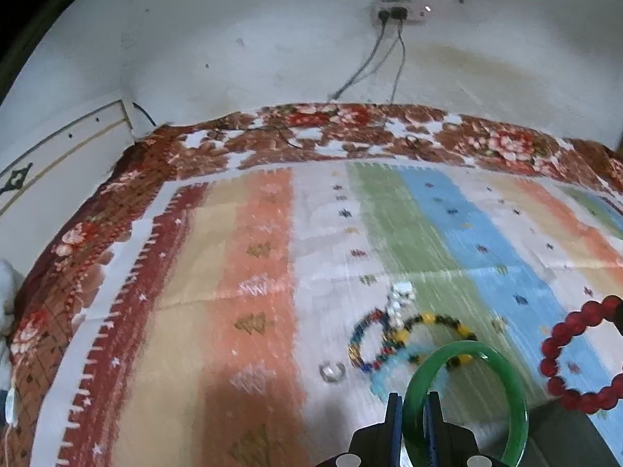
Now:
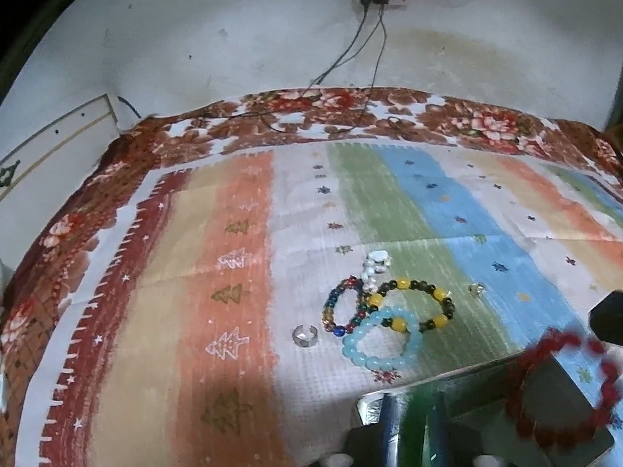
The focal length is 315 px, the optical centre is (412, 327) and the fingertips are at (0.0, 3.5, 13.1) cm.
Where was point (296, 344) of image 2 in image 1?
[324, 381]
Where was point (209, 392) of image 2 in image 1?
[236, 427]
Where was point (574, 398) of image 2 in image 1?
[591, 438]
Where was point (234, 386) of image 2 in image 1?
[262, 422]
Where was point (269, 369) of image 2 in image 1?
[298, 406]
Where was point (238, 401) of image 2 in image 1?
[267, 438]
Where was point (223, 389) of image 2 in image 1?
[251, 425]
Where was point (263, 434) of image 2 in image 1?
out of view
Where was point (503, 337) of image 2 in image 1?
[526, 375]
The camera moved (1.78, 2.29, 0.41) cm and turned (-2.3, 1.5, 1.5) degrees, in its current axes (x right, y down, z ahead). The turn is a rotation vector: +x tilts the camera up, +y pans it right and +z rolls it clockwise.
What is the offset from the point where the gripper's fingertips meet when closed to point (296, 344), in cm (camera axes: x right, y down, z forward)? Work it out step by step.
Match in image 1: (324, 381)
Lens distortion: small
Without the rotation = (324, 381) rotated by (2.3, -1.5, -1.5) degrees = (317, 371)
Disparity in y = 371 - 344 = 27 px
Pixels from centre = 371 - 327 = 44 px
Depth = (focal length × move down - pixels from centre × move ahead) / disparity = (315 × 2.29 - 44 × 0.41) / 27 = (721.35 - 18.04) / 27 = 703.31 / 27 = 26.0 cm
Right of the camera ≈ -10.0 cm
Down from the camera ≈ 1.5 cm
Offset = (right, down, depth) - fingertips = (-10.0, 1.5, 26.0) - (0.0, 3.5, 13.1) = (-10.0, -2.0, 12.9) cm
Is that point where the fingertips would close? no
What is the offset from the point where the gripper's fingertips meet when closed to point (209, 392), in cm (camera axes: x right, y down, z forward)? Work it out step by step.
Match in image 1: (236, 427)
Lens distortion: too large to triangulate
Depth ≈ 20.9 cm
Right of the camera ≈ -16.2 cm
Down from the camera ≈ 5.2 cm
Offset = (right, down, depth) - fingertips = (-16.2, 5.2, 20.9) - (0.0, 3.5, 13.1) = (-16.2, 1.7, 7.8) cm
Is that point where the fingertips would close? no
